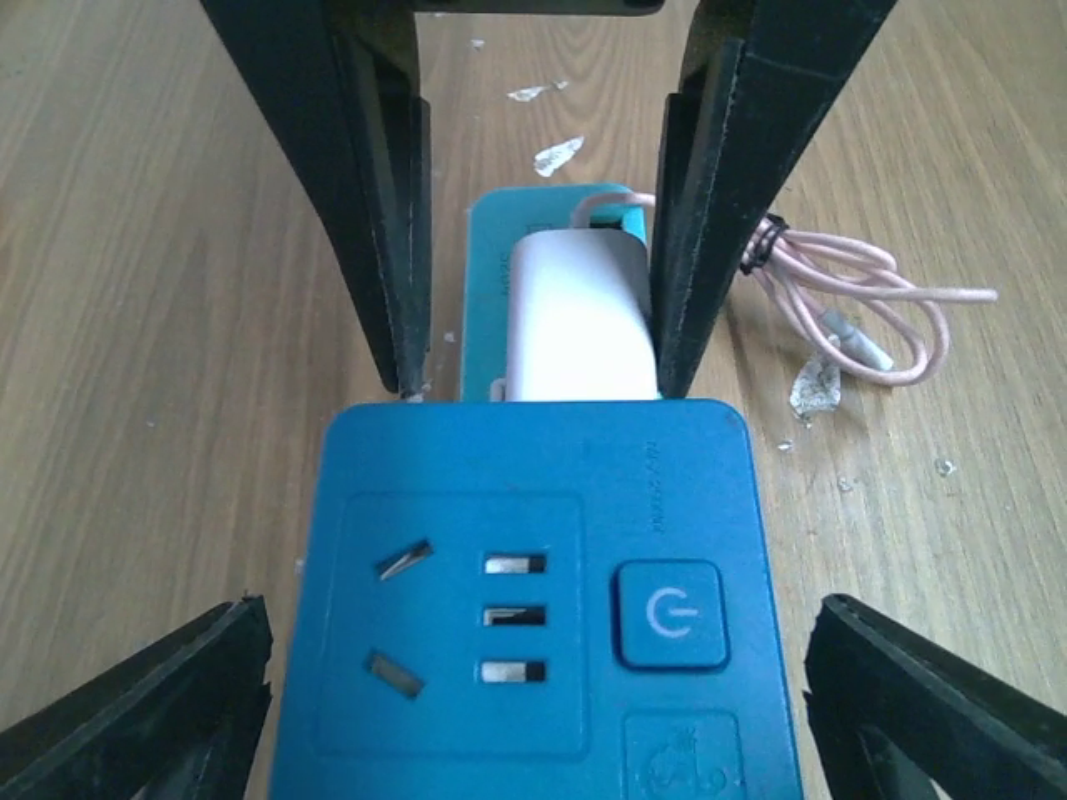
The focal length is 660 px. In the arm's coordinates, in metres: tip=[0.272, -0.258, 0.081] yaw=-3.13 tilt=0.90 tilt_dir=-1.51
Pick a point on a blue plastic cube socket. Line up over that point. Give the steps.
Blue plastic cube socket: at (621, 504)
Going straight down, the gripper lands at: (536, 641)
Error right in the image ≈ 0.012 m
Error up in the image ≈ 0.015 m
Image right, in the arm's axes = (cos(yaw), sin(yaw)) = (cos(-3.13), sin(-3.13)) = (-1.000, -0.012)
Image up, in the arm's axes = (-sin(yaw), cos(yaw)) = (0.012, -1.000)
Move = error right × image right + error up × image up = 0.012 × (-1.000, -0.012) + 0.015 × (0.012, -1.000) = (-0.012, -0.015) m
New position = tip + move = (0.272, -0.258) + (-0.012, -0.015) = (0.260, -0.273) m
Distance to move = √((-0.012)² + (-0.015)²) = 0.019 m
Lined up to begin with (within 0.02 m)? 0.019 < 0.02, so yes
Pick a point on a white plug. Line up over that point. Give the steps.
White plug: at (579, 309)
Going straight down, the gripper lands at: (536, 641)
Error right in the image ≈ 0.008 m
Error up in the image ≈ 0.055 m
Image right, in the arm's axes = (cos(yaw), sin(yaw)) = (cos(-3.13), sin(-3.13)) = (-1.000, -0.012)
Image up, in the arm's axes = (-sin(yaw), cos(yaw)) = (0.012, -1.000)
Move = error right × image right + error up × image up = 0.008 × (-1.000, -0.012) + 0.055 × (0.012, -1.000) = (-0.007, -0.055) m
New position = tip + move = (0.272, -0.258) + (-0.007, -0.055) = (0.265, -0.313) m
Distance to move = √((-0.007)² + (-0.055)²) = 0.055 m
Lined up to begin with (within 0.02 m)? 0.055 ≥ 0.02, so no
